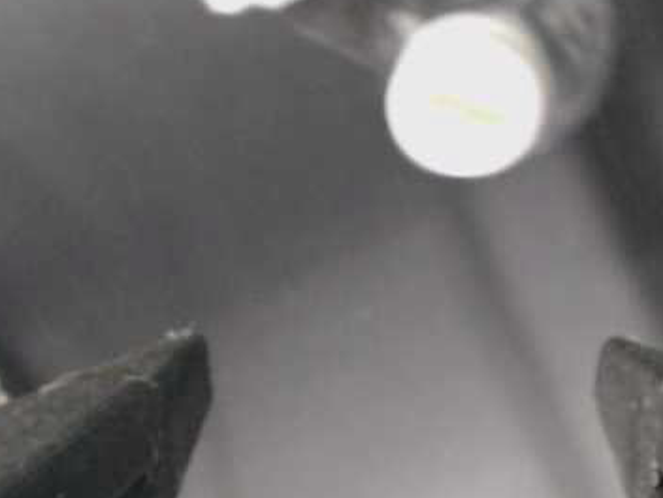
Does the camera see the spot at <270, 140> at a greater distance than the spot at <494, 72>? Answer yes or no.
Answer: Yes.
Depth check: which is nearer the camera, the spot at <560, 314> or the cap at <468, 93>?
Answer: The cap at <468, 93>.
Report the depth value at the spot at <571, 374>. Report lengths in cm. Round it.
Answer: ~49 cm.
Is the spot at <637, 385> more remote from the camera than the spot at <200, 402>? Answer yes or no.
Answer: No.
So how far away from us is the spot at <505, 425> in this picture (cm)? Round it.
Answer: ~50 cm.
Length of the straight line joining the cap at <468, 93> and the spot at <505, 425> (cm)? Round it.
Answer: ~26 cm.
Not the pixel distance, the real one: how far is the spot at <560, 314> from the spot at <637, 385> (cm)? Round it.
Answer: ~35 cm.
